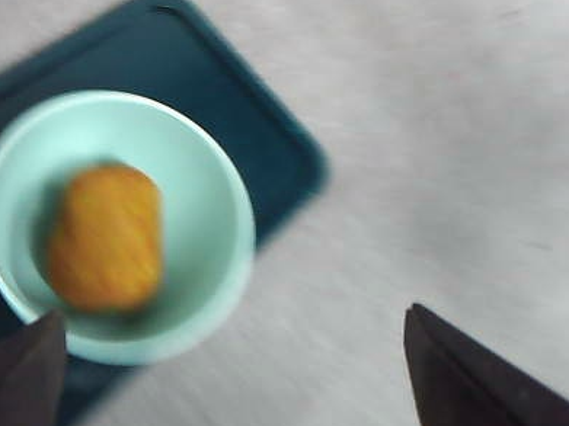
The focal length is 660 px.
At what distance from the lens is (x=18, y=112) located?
13.58 inches

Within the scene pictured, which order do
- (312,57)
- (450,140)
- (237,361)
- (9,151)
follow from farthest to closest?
(450,140) → (312,57) → (237,361) → (9,151)

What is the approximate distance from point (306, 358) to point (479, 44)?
0.962 ft

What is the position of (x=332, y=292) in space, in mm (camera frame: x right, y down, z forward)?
(28, 47, 395)

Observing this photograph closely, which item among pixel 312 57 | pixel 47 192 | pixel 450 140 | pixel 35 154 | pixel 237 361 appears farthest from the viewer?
pixel 450 140

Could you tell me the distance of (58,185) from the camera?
33.1 cm

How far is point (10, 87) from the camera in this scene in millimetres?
348

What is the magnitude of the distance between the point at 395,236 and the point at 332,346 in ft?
0.284

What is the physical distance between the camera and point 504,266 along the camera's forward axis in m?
0.456

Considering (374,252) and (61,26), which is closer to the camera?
(61,26)

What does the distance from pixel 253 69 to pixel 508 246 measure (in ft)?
0.690

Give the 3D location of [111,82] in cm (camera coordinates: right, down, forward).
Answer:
(-10.0, -7.6, 37.4)

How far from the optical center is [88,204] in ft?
1.016

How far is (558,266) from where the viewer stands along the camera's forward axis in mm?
476

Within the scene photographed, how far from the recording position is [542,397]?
0.092 metres

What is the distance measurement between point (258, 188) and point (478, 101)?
20.4 cm

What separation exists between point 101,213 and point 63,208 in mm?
23

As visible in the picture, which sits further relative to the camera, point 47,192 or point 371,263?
point 371,263

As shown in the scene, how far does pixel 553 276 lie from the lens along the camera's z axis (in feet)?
1.546

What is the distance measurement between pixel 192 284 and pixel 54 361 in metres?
0.215

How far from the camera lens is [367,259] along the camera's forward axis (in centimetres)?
41.3

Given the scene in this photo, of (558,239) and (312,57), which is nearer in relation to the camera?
(312,57)

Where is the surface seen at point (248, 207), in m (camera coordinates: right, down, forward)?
(-0.018, -0.003, 0.330)
